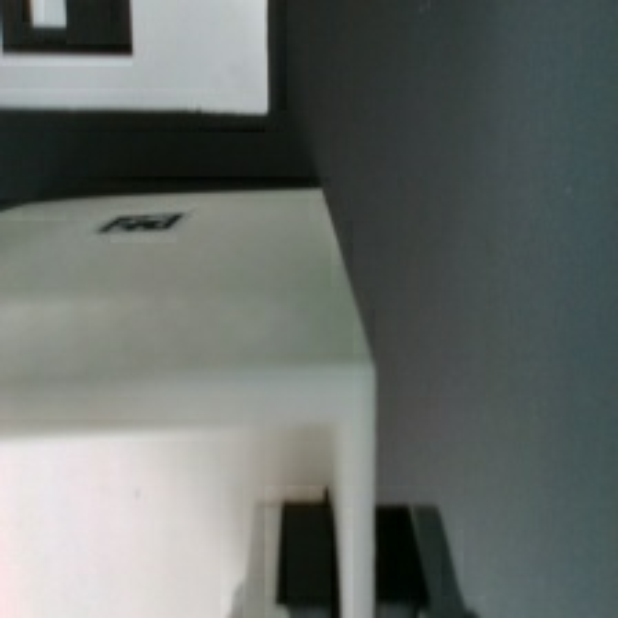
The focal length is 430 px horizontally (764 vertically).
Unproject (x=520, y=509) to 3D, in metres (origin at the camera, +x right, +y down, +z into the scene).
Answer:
(0.092, 0.051, 0.195)

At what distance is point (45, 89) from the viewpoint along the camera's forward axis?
0.163 m

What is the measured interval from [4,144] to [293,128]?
11.0 cm

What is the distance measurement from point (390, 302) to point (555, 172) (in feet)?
0.236

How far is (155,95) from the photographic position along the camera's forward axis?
0.166 meters

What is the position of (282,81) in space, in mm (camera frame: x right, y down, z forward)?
(-12, -48, 167)

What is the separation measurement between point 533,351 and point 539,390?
10mm

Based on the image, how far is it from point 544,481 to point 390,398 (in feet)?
0.240

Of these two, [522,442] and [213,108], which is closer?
[213,108]

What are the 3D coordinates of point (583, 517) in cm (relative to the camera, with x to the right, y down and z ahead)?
(12.2, 5.4, 19.7)

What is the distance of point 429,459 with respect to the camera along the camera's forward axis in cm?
19.1

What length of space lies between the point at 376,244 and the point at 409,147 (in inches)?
0.98

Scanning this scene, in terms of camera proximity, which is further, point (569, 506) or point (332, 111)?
point (569, 506)

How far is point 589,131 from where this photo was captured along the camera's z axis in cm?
17.4

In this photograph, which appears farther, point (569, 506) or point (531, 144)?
point (569, 506)

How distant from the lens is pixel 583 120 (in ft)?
0.570

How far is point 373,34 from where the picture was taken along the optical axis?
167mm

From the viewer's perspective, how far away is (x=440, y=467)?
0.191 meters

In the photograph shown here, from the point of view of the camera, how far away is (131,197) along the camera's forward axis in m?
0.162

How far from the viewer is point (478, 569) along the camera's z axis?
0.199 metres
